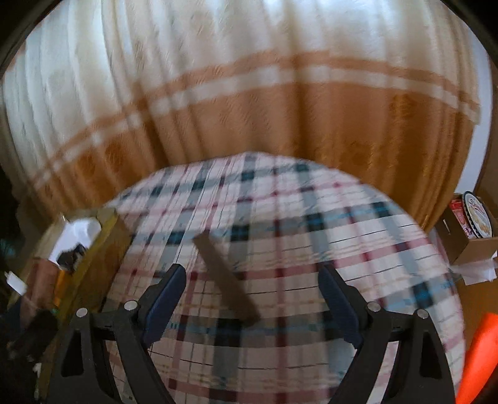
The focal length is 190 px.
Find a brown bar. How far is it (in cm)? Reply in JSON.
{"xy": [234, 296], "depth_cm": 12.9}
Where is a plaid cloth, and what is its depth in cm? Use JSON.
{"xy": [279, 216], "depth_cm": 21.3}
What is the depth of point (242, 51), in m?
0.239
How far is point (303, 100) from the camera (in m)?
0.318
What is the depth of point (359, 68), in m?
0.276
